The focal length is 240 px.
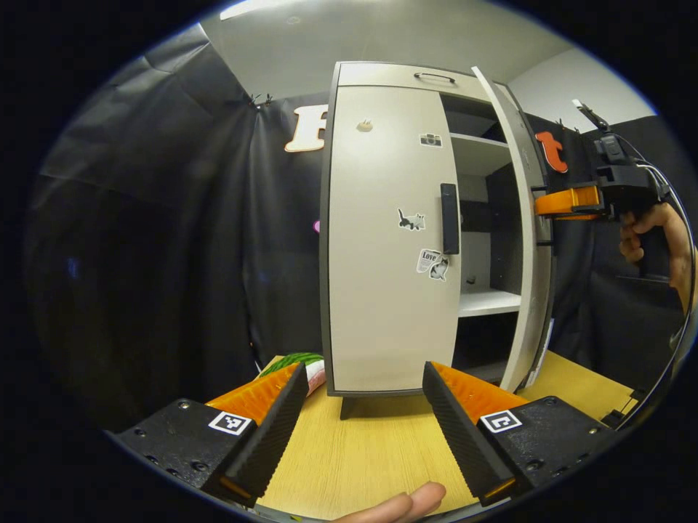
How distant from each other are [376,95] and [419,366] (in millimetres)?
678

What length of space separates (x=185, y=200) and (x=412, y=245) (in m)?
0.672

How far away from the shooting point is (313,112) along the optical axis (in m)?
0.806

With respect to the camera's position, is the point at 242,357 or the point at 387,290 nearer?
the point at 387,290

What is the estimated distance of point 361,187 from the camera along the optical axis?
404 millimetres

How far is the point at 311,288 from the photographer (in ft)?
2.828

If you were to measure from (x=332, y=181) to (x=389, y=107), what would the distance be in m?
0.241

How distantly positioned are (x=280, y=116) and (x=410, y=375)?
46.61 inches

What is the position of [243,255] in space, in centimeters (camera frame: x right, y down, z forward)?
(-42.2, -2.9, 86.6)

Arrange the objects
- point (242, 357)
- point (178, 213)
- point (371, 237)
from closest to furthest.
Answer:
point (371, 237)
point (178, 213)
point (242, 357)

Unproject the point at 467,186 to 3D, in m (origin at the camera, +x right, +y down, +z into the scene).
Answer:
(0.386, -0.284, 0.656)

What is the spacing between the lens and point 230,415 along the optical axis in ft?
0.216

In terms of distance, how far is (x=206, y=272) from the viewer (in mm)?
679

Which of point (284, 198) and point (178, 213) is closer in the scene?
point (178, 213)

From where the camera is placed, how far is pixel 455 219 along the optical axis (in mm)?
365

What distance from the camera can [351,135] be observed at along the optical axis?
401 millimetres

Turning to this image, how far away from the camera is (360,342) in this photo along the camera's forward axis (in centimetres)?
42.1
